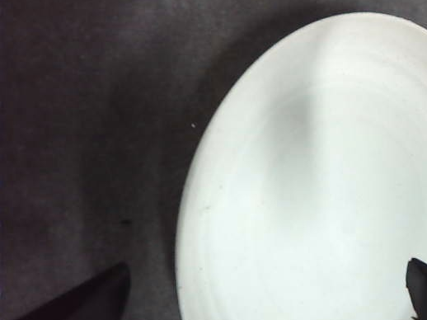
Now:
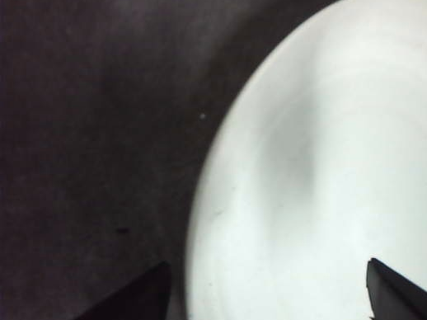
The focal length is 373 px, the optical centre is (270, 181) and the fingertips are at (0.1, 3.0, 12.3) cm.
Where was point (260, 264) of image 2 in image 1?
[245, 253]
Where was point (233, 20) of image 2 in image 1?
[219, 45]
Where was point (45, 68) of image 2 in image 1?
[63, 88]
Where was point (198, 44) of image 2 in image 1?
[189, 65]
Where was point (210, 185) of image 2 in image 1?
[200, 183]
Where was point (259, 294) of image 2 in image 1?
[244, 281]
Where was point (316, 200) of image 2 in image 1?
[298, 197]
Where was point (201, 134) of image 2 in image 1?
[192, 140]
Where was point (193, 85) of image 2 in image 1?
[185, 100]
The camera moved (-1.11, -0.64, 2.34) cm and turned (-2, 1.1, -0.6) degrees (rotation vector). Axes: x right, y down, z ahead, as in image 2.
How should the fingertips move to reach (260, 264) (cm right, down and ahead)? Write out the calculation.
Same point in image 1: (245, 253)
Lens distortion: small
With the camera's turn undone = (245, 253) rotated by (2, -1.1, 0.6) degrees = (237, 239)
Disparity in y = 239 - 264 = -25 px
Pixels from centre = 239 - 181 = 58 px
Depth = (focal length · move down - pixels from centre · move ahead) / disparity = (373 · (-0.64) - 58 · 2.34) / (-25) = (-238.72 - 135.72) / (-25) = -374.44 / (-25) = 15.0 cm
Right of the camera = (x - centre x) · depth / focal length = (260 - 270) · 15.0 / 373 = -0.4 cm
Down from the camera = (y - centre y) · depth / focal length = (264 - 181) · 15.0 / 373 = 3.3 cm
Offset = (right, down, depth) - fingertips = (-0.4, 3.3, 15.0) - (0.1, 3.0, 12.3) = (-0.5, 0.3, 2.7) cm
Between the fingers? no
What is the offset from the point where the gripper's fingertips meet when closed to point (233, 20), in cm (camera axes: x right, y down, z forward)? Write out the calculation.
Same point in image 1: (219, 45)
Lens distortion: small
With the camera's turn undone = (219, 45) rotated by (2, -1.1, 0.6) degrees = (212, 29)
Disparity in x = 212 - 233 = -21 px
Pixels from centre = 212 - 270 = -58 px
Depth = (focal length · move right - pixels from centre · move ahead) / disparity = (373 · (-1.11) - (-58) · 2.34) / (-21) = (-414.03 - (-135.72)) / (-21) = -278.31 / (-21) = 13.3 cm
Right of the camera = (x - centre x) · depth / focal length = (233 - 270) · 13.3 / 373 = -1.3 cm
Down from the camera = (y - centre y) · depth / focal length = (20 - 181) · 13.3 / 373 = -5.7 cm
Offset = (right, down, depth) - fingertips = (-1.3, -5.7, 13.3) - (0.1, 3.0, 12.3) = (-1.4, -8.7, 1.0) cm
Between the fingers? no
